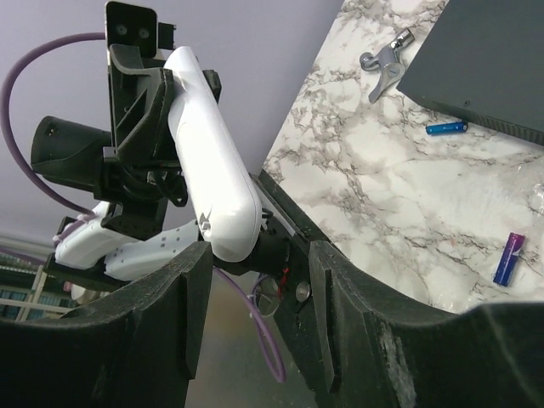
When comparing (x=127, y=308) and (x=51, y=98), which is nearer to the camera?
(x=127, y=308)

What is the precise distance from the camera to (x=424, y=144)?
0.38 m

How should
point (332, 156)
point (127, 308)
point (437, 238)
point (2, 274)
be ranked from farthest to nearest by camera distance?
point (2, 274) → point (332, 156) → point (437, 238) → point (127, 308)

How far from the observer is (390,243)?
377mm

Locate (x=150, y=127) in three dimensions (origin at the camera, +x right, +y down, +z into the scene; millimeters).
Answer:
(-77, -48, 207)

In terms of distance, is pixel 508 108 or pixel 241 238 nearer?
pixel 241 238

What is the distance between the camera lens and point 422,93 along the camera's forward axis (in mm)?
343

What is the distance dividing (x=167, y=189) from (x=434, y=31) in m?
0.33

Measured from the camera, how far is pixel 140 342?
6.9cm

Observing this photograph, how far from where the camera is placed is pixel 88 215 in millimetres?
430

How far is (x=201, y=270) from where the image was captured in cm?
12.4

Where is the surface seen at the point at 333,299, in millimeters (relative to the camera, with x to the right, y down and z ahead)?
(17, 27, 96)

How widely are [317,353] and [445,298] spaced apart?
180 millimetres

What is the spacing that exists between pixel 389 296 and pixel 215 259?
0.39m

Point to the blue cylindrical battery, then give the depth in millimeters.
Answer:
[446, 128], 349 millimeters

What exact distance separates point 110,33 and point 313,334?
398 millimetres

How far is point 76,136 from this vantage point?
30.5cm

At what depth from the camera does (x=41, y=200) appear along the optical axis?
64.2 cm
